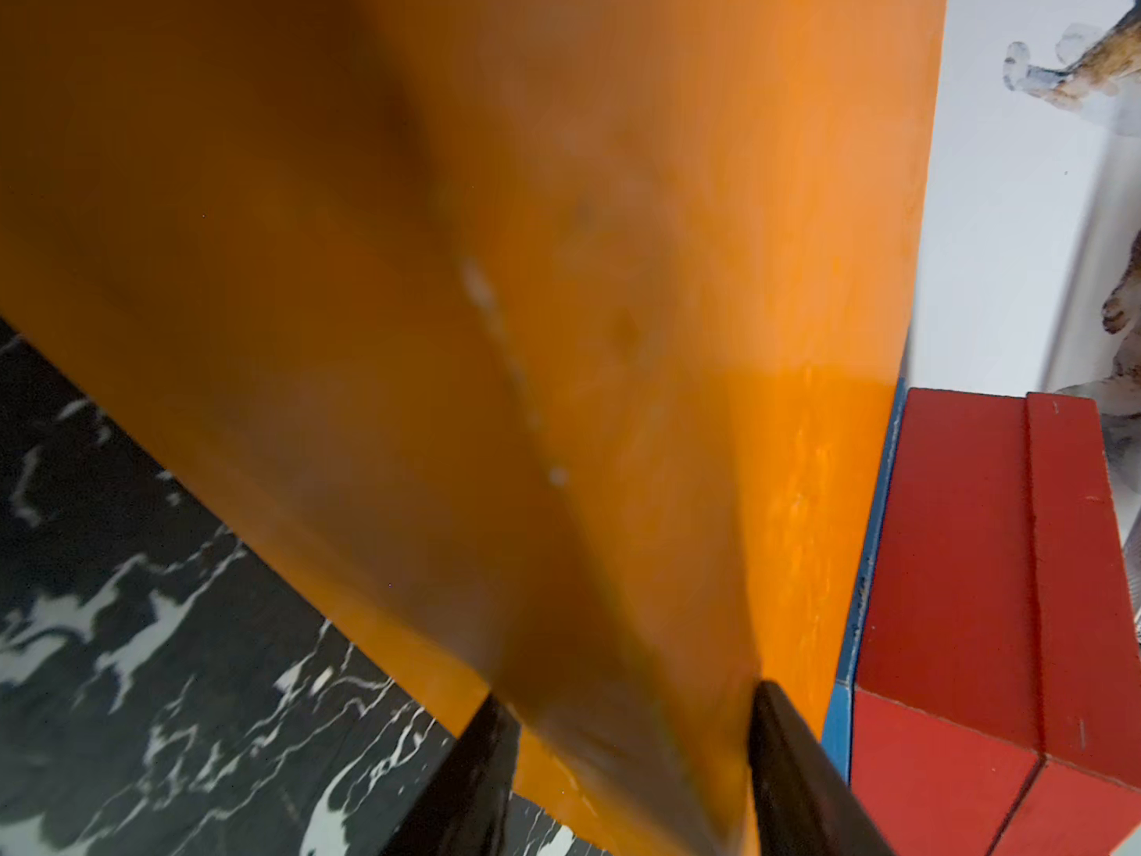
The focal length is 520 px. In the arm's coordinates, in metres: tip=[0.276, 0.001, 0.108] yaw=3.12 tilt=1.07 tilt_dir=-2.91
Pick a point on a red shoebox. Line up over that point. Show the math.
Red shoebox: pixel (1003, 755)
Where the gripper would land: (637, 712)
Gap right in the image ≈ 0.191 m
Gap up in the image ≈ -0.134 m
Image right, in the arm's axes = (cos(yaw), sin(yaw)) = (cos(3.12), sin(3.12)) = (-1.000, 0.022)
Image up, in the arm's axes = (-sin(yaw), cos(yaw)) = (-0.022, -1.000)
Move = gap right × image right + gap up × image up = 0.191 × (-1.000, 0.022) + (-0.134) × (-0.022, -1.000) = (-0.188, 0.138) m
Target = tip + move = (0.276, 0.001) + (-0.188, 0.138) = (0.088, 0.139) m
Distance to move = √((-0.188)² + 0.138²) = 0.233 m
Lined up already (within 0.02 m)? 0.233 ≥ 0.02, so no
